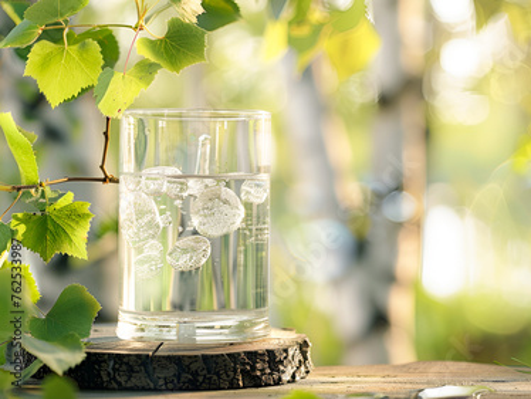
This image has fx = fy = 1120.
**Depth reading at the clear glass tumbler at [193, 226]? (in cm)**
58 cm.

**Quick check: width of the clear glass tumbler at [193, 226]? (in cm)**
8 cm.

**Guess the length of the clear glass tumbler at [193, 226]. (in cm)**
12 cm.

